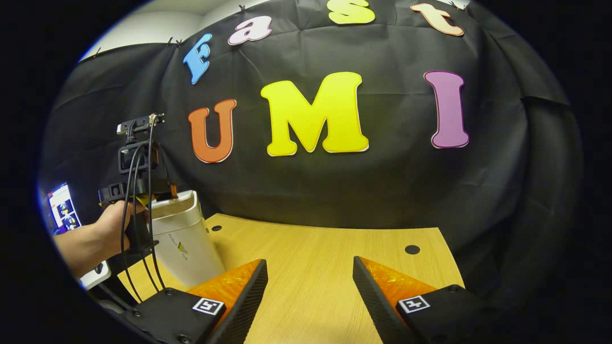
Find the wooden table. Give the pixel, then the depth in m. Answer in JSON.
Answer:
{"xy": [321, 254], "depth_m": 0.572}

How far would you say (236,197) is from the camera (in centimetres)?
78.3

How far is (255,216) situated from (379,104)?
2.414ft

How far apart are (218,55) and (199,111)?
1.121 feet

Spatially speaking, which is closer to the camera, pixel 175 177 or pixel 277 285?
pixel 277 285

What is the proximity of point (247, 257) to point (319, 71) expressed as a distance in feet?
2.577

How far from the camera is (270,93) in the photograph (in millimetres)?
612

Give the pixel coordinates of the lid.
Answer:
[173,203]

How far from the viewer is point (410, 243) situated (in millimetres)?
545

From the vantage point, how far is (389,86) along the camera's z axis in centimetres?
48.2

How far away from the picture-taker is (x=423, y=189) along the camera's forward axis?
1.780 feet

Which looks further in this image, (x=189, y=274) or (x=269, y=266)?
(x=269, y=266)

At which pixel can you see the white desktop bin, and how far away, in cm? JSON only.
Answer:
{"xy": [187, 248], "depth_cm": 38.2}

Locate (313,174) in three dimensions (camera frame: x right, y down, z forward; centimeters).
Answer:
(2.5, 0.9, 63.9)

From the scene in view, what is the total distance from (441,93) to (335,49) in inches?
15.88

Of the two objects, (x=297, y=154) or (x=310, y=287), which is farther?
(x=297, y=154)

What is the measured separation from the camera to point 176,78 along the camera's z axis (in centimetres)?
78.2

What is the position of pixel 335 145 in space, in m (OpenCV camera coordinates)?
(0.095, -0.099, 0.582)

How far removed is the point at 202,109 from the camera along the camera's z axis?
730 millimetres

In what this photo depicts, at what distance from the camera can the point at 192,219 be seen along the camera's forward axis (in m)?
0.402
